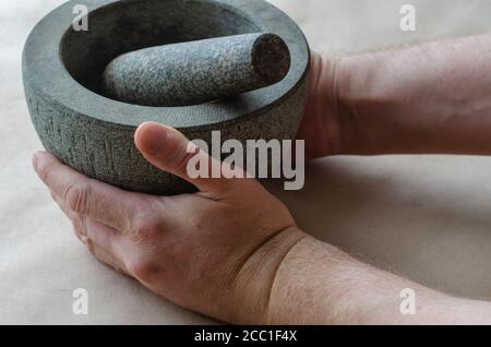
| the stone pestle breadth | 1.7 in. |
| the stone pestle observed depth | 30.2 in. |
